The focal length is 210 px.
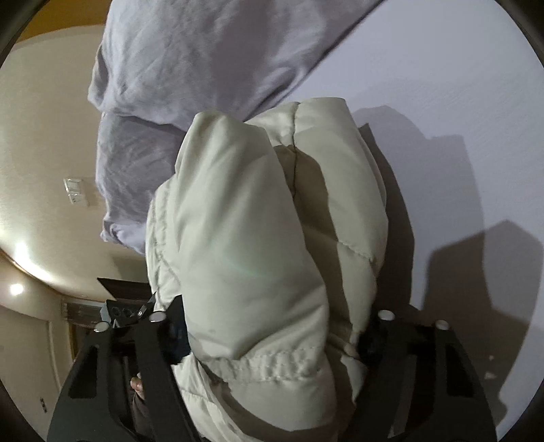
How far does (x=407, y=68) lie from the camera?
86mm

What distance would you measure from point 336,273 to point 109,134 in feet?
1.575

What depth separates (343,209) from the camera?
0.257ft

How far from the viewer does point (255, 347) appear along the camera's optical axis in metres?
0.061

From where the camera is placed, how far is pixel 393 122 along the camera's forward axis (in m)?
0.100

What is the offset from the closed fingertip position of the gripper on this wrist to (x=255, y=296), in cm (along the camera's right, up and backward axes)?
(-0.6, 1.3, 6.7)

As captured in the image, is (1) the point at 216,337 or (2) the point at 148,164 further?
(2) the point at 148,164

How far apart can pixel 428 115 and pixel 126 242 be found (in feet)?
2.301

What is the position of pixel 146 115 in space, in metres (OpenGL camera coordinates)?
(-0.198, 0.167, -0.255)

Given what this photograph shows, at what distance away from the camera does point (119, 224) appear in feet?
1.620

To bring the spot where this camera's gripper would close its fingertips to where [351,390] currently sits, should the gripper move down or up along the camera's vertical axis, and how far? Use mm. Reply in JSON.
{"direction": "down", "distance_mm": 30}

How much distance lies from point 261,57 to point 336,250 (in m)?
0.231

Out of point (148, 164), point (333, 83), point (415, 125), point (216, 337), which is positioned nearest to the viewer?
point (216, 337)

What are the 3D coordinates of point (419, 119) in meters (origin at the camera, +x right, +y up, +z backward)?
(0.084, 0.057, -0.084)

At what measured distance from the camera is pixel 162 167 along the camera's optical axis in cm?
39.9

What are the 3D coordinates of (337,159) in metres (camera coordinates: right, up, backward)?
(0.028, 0.026, -0.081)

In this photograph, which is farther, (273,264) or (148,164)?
(148,164)

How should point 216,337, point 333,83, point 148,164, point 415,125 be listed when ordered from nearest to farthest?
point 216,337 < point 415,125 < point 333,83 < point 148,164

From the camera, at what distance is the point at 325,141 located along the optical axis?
0.085 meters

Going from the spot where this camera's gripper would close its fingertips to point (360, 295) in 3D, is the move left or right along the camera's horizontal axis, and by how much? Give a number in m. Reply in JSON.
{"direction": "right", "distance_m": 0.034}

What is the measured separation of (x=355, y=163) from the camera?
80 millimetres

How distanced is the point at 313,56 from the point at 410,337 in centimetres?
25.4

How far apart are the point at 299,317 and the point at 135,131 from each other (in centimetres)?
45.8

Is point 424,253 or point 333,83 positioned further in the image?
point 333,83

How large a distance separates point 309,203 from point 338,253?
2.4cm

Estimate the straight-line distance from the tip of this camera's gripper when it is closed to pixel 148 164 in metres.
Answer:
0.403

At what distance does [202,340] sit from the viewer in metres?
0.066
